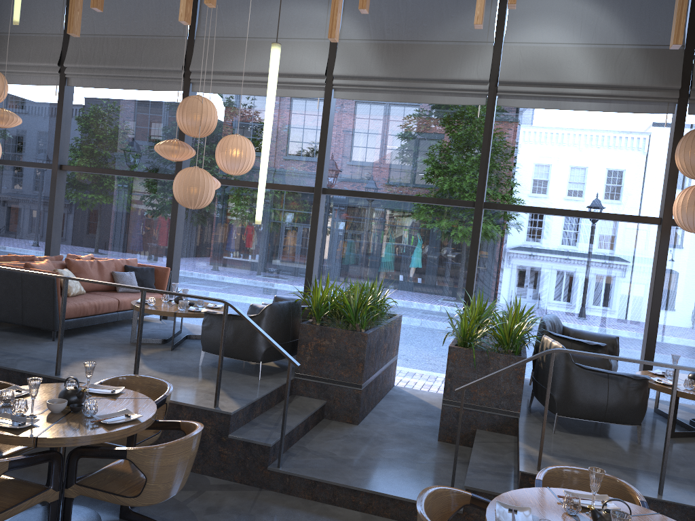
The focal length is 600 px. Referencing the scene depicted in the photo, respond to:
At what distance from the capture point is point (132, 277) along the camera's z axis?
7.95 metres

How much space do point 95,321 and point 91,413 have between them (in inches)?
144

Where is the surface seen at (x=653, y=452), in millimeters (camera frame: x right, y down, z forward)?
(2453, 1535, 4819)

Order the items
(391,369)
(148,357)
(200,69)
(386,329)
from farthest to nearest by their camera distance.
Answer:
(200,69)
(391,369)
(386,329)
(148,357)

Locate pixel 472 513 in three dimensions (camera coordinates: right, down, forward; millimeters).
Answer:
(866, 1758, 4185)

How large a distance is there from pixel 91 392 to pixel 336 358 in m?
2.44

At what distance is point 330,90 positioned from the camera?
7.76 metres

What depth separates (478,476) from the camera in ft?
14.4

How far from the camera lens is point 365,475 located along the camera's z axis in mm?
4621

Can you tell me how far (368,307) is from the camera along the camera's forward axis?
594 centimetres

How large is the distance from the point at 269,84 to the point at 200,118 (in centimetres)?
365

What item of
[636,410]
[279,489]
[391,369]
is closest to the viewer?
[279,489]

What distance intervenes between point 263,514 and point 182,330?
4.03 m

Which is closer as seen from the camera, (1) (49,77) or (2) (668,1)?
(2) (668,1)

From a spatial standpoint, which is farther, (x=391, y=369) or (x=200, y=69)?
(x=200, y=69)

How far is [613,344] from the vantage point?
6682 millimetres

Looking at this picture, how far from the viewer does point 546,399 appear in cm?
410

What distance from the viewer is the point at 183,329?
25.8 feet

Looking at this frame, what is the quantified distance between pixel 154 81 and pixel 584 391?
688cm

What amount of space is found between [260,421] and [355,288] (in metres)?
1.61

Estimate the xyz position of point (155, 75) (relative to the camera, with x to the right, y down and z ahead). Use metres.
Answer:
(-2.69, -2.59, 8.42)

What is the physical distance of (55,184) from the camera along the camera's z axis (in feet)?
29.3
